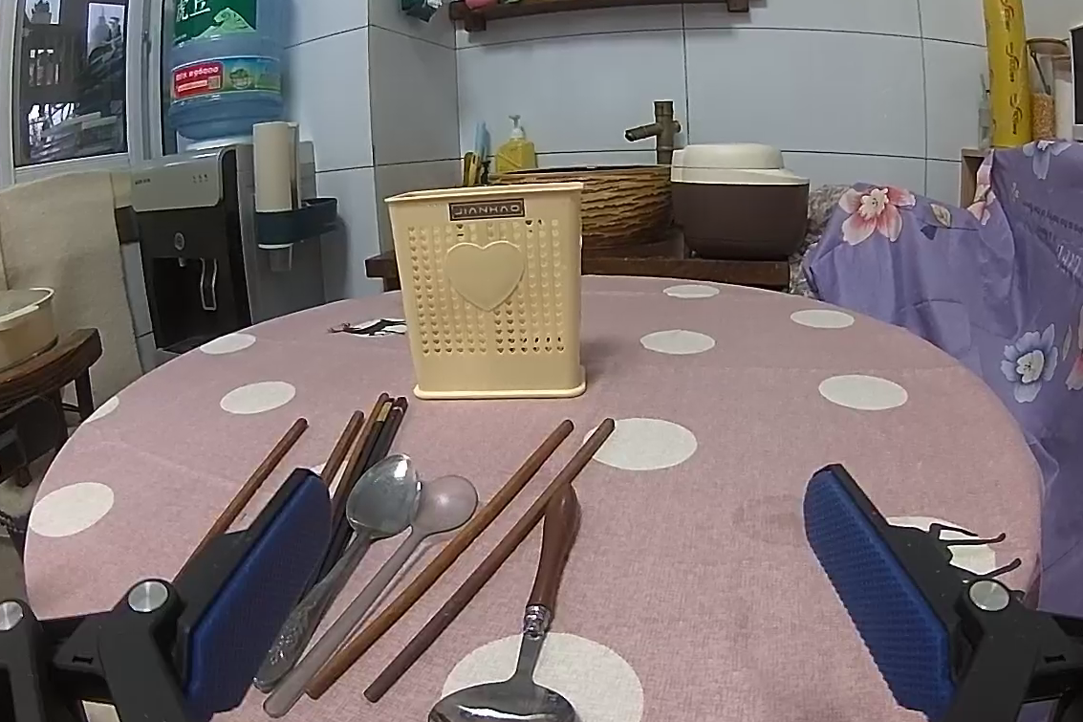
Does a 3 inches opening suffice to grasp the cream perforated utensil holder across its width? Reply YES or NO. Answer: NO
What's the camera depth reading for the plain steel spoon at [386, 495]? Tell me briefly. Answer: Close to 11.3 inches.
Find the distance between the cream perforated utensil holder and the camera. Tell me briefly. Answer: Approximately 16.2 inches.
